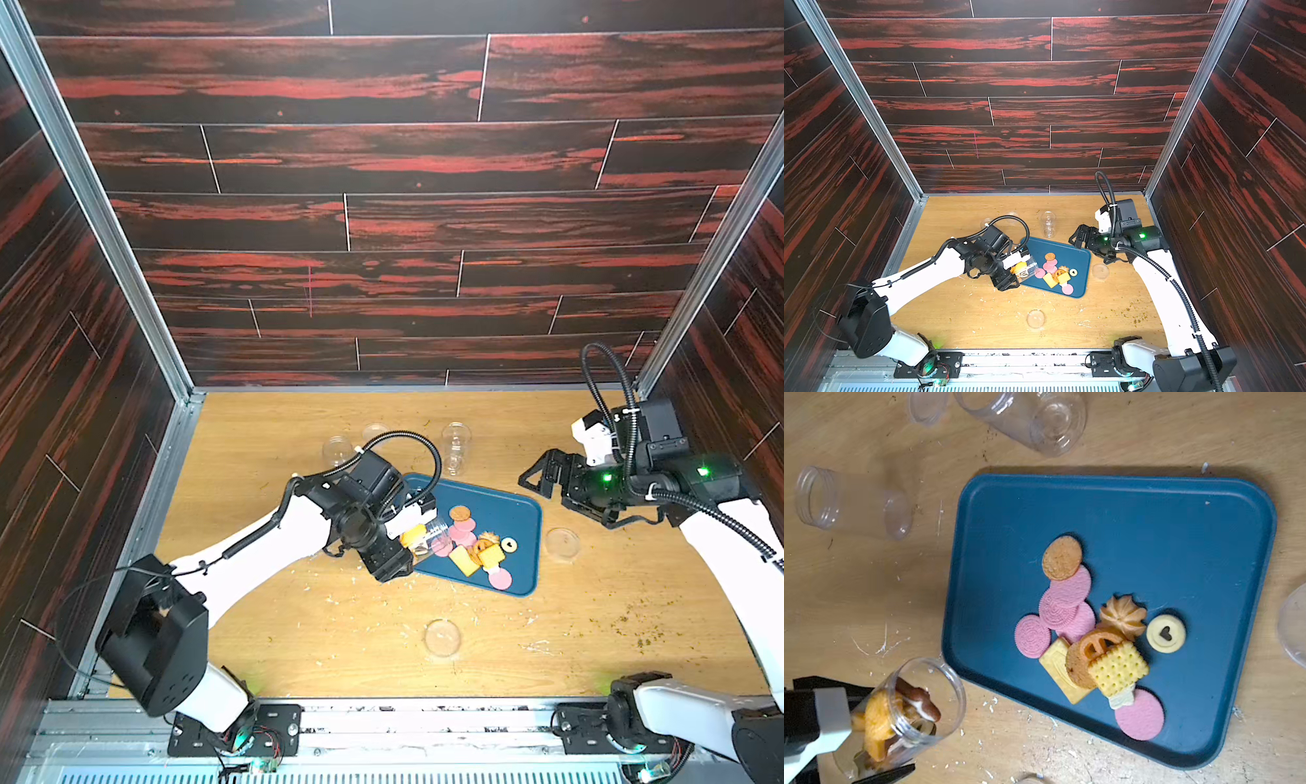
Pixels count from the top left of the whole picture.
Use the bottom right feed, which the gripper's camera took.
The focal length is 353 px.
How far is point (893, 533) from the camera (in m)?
0.467
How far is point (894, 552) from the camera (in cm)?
49.8
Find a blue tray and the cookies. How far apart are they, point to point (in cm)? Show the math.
Blue tray: pixel (1152, 534), depth ≈ 30.5 cm
Cookies: pixel (1093, 638), depth ≈ 31.6 cm
Difference in the image plane ≈ 9.7 cm
Depth difference = 31.6 - 30.5 = 1.1 cm
Straight-line distance = √(difference in the image plane² + depth difference²) = √(9.7² + 1.1²) = 9.8 cm
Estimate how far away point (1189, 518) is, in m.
0.289
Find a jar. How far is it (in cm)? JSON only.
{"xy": [903, 717], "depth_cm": 26.1}
